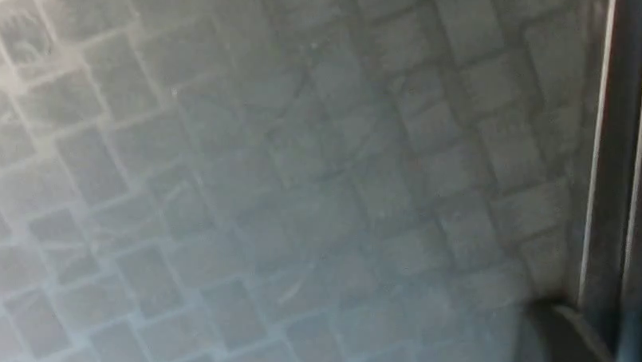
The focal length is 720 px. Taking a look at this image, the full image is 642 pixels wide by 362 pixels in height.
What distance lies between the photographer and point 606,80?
10.2 cm

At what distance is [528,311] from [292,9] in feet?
0.202

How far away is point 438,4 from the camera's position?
10.0 centimetres

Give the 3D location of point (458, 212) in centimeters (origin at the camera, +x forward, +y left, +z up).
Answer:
(10.9, -2.1, -0.5)

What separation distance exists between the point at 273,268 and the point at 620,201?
0.172 ft

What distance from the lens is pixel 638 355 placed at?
4.42 inches

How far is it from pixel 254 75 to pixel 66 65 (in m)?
0.027

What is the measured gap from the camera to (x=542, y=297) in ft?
0.373

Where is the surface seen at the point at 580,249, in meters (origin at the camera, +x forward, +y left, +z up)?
(0.110, -0.039, -0.010)

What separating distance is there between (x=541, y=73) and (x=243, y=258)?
52mm

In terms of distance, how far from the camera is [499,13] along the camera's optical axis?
0.100m

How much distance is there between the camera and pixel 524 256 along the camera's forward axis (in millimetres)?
111

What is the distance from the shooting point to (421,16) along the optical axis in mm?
100

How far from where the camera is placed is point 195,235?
0.360 feet

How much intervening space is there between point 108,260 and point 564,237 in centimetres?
7.0

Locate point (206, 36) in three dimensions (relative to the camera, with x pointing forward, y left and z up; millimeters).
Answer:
(100, 16, 20)

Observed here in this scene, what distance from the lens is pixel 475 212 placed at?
10.9cm

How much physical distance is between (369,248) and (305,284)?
1.2 cm
